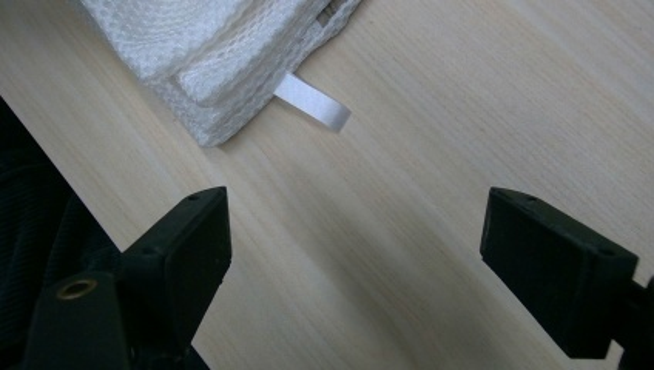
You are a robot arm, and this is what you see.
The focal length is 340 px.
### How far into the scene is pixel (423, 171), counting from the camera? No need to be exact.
Roughly 131 mm.

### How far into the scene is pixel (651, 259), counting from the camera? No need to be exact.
Roughly 118 mm.

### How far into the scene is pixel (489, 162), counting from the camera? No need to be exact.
Roughly 128 mm.

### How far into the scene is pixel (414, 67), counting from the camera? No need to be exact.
Roughly 132 mm.

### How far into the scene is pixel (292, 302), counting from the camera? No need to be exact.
Roughly 138 mm.

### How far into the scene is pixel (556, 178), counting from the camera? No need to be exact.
Roughly 124 mm.

